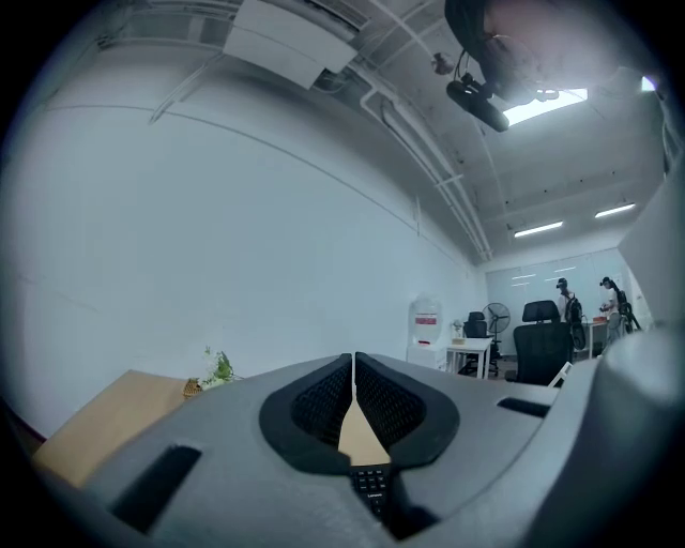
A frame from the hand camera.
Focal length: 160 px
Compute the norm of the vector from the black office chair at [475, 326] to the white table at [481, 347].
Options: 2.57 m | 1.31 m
1.31 m
